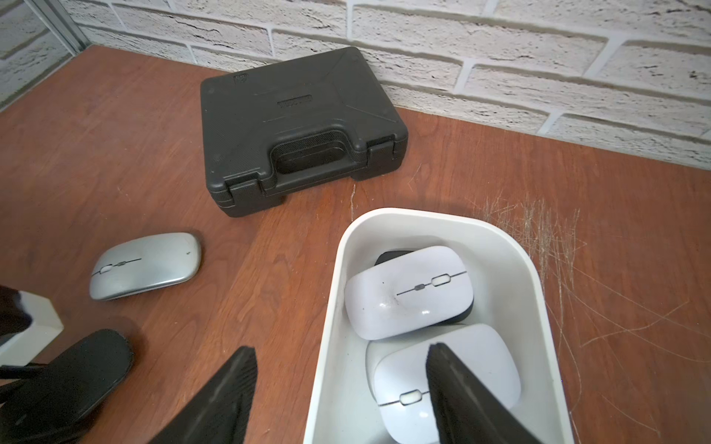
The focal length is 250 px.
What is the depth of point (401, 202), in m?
0.324
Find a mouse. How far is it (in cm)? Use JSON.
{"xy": [156, 261], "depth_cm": 26.6}
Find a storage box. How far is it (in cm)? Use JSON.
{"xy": [344, 420], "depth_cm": 21.0}
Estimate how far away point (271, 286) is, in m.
0.268
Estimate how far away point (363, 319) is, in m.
0.204
